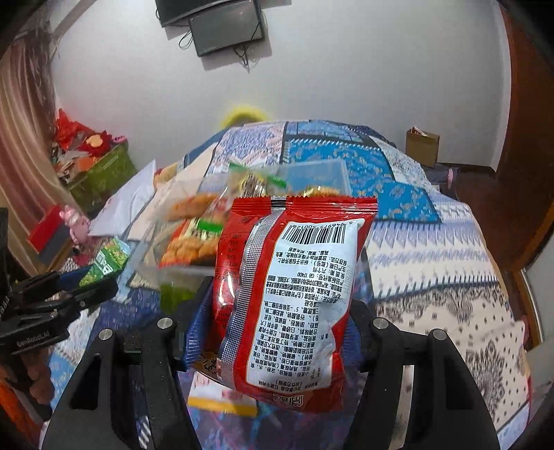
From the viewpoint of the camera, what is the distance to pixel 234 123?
4.083 feet

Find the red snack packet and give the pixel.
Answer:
(294, 294)

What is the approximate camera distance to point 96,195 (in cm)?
114.4

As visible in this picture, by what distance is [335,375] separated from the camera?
71 mm

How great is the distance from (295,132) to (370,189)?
0.262m

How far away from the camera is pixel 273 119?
121.2 centimetres

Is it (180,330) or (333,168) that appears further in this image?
(333,168)

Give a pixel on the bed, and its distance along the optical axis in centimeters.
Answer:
(433,242), 22.6 centimeters

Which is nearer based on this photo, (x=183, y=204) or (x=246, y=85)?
(x=183, y=204)

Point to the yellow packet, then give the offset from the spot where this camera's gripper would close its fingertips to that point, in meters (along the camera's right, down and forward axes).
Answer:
(222, 405), offset (-0.045, 0.123, 0.012)

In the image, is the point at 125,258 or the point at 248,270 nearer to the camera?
the point at 248,270

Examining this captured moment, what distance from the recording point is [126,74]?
0.940 m

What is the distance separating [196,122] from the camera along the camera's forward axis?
1.242 m

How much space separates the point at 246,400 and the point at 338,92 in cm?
137.7

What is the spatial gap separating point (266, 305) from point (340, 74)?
133.0 cm

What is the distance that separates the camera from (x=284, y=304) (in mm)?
82

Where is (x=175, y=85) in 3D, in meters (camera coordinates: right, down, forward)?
(-0.612, -0.926, 1.049)

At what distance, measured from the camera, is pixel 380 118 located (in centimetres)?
109.9

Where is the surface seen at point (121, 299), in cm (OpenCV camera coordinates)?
(-24.6, 11.4, 27.6)

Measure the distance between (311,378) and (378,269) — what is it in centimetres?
18.3
